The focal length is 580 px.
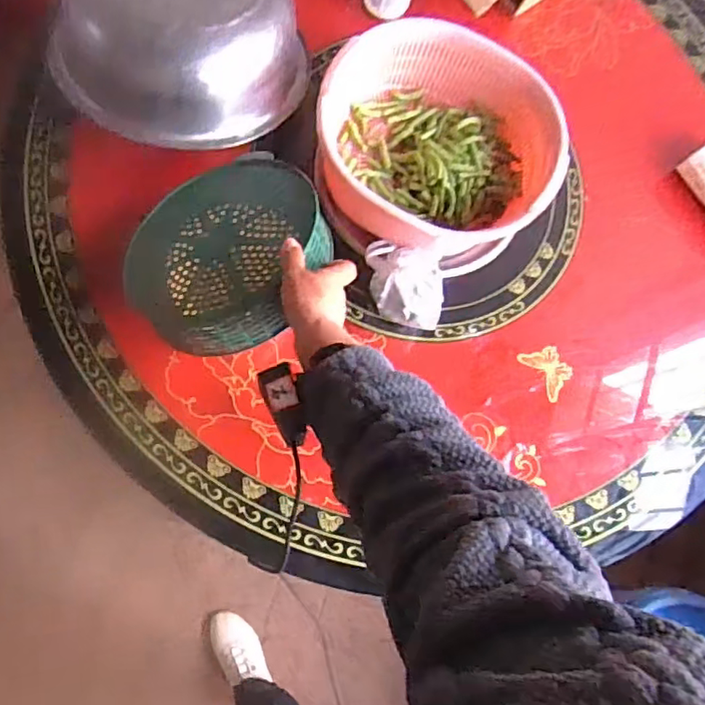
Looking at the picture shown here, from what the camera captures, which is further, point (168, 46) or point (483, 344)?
point (483, 344)

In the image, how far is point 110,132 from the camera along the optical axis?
72.0 centimetres

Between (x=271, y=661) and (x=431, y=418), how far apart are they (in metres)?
0.994

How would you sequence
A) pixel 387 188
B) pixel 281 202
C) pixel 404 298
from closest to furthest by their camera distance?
1. pixel 281 202
2. pixel 404 298
3. pixel 387 188

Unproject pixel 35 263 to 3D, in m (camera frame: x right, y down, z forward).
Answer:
(-0.413, -0.115, 0.712)

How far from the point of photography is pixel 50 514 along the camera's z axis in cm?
112.8

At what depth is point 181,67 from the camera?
0.695 meters

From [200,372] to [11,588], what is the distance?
77.7 cm

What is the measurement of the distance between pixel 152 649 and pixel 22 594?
30.1cm

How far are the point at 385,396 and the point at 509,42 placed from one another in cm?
77.0

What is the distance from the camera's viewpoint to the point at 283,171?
686 mm

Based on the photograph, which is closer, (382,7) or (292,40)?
(292,40)

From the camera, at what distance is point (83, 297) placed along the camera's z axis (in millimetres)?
716

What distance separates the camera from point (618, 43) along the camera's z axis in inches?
39.76

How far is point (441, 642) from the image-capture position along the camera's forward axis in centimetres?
26.0

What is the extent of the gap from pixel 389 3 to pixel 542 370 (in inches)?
21.94

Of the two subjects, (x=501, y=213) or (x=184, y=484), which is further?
(x=501, y=213)

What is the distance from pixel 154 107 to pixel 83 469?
31.05 inches

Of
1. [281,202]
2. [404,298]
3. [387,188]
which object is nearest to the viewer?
[281,202]

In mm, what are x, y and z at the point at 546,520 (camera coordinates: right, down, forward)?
(102, 93, 327)

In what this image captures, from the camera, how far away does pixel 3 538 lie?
3.603 ft

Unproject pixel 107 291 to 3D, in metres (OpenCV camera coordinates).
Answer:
(-0.316, -0.076, 0.714)

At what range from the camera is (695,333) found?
200.4cm
